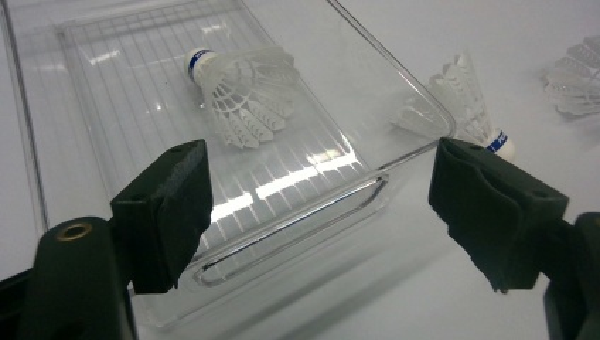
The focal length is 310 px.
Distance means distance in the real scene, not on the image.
[request] Can you estimate how far the point at (544, 23) is from the point at (217, 255)?
[reply] About 408 millimeters
[request] Which sits closer to the camera, the point at (490, 105) or the point at (217, 255), in this frame?
[reply] The point at (217, 255)
[request] Estimate the camera's range to the point at (576, 173).
[reply] About 226 millimeters
[request] How much distance separates the camera from the point at (599, 193)?
[reply] About 219 millimeters
[request] How far would I have to move to get from the point at (576, 173) to the point at (490, 105) in a straight line?
[reply] About 78 millimeters
